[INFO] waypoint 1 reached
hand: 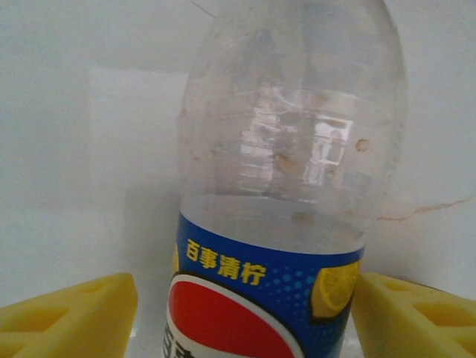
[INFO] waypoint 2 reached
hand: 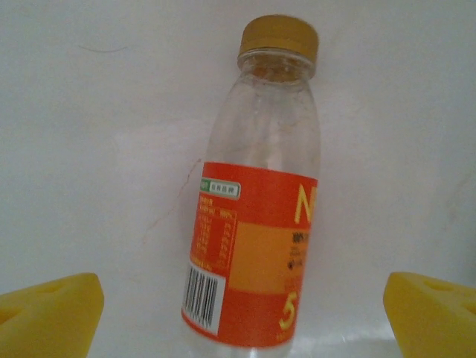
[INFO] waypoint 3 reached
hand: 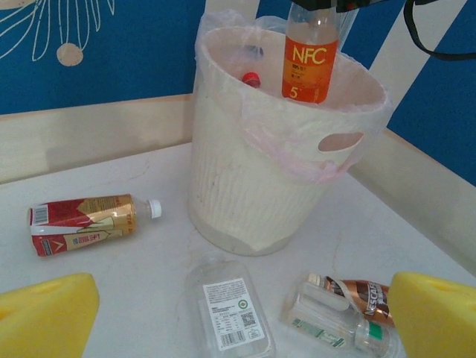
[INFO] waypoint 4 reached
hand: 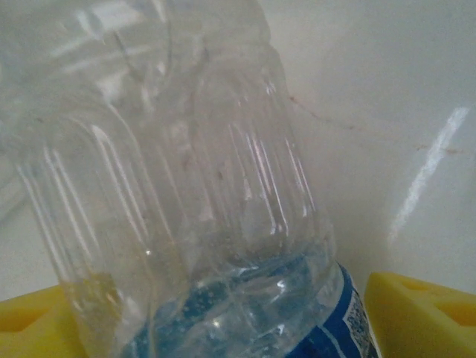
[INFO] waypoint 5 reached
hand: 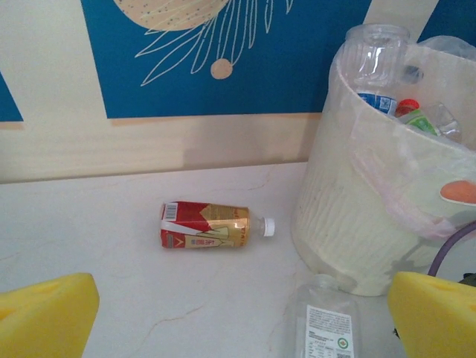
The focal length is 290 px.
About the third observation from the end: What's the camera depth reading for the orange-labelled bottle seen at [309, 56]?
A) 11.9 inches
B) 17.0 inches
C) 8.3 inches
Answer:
A
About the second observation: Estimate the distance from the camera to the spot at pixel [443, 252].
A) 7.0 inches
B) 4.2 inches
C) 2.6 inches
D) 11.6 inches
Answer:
A
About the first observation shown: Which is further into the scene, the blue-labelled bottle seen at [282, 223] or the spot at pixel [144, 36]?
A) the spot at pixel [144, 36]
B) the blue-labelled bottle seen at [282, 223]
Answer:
A
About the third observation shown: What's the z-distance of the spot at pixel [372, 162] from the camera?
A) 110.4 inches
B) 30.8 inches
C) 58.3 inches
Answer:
B
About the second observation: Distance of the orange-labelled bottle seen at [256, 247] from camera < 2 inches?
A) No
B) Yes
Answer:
A
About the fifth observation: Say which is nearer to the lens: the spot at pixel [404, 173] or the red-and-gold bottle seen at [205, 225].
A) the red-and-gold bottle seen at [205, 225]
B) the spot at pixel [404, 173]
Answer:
B
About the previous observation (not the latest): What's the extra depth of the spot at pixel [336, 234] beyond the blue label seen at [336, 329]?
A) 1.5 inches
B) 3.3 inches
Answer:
A
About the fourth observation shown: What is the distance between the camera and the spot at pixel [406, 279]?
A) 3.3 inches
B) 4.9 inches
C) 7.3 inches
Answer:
A
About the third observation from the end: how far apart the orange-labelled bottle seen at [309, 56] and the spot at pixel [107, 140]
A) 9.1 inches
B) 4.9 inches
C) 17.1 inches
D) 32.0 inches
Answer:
C
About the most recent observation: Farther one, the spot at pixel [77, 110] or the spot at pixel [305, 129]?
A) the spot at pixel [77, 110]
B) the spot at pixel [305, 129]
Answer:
B
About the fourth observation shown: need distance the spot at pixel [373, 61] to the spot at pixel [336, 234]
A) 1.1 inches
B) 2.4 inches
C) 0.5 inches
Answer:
B
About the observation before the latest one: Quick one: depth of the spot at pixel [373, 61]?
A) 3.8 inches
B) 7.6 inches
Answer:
A
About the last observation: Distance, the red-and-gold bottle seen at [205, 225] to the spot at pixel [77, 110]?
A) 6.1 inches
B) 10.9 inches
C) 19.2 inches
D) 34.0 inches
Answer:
B
